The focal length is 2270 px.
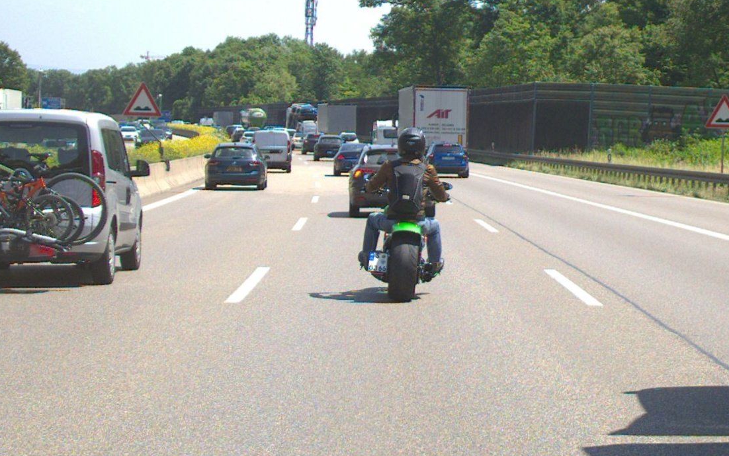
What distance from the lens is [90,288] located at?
2315 centimetres

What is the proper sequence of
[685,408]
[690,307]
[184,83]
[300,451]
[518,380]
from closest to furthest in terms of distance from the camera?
[300,451]
[685,408]
[518,380]
[690,307]
[184,83]

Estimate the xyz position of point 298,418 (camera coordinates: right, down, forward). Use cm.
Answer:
(-37, 105, 1261)

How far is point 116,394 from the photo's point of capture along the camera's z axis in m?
13.7

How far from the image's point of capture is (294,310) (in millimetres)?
20509

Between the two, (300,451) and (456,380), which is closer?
(300,451)

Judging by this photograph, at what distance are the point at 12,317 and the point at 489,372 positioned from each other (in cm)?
559

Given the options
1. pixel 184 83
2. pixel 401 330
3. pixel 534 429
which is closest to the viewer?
pixel 534 429

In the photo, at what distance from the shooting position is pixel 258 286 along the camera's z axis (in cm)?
2349

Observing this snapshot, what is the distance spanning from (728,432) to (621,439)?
0.71 m

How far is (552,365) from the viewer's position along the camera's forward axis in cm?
1573

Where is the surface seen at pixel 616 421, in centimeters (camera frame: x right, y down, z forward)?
(138, 106, 1244)

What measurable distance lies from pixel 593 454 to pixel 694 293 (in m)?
12.5

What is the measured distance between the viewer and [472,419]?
41.2ft

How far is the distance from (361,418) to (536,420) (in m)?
0.97

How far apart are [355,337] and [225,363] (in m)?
2.26

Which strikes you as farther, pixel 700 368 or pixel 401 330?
pixel 401 330

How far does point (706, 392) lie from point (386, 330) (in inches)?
188

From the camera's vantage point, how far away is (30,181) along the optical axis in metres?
22.0

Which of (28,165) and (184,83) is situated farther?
(184,83)

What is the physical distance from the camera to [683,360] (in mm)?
15997

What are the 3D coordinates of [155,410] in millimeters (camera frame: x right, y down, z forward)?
(-1184, 1021, 12902)

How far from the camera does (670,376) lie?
14.9 m
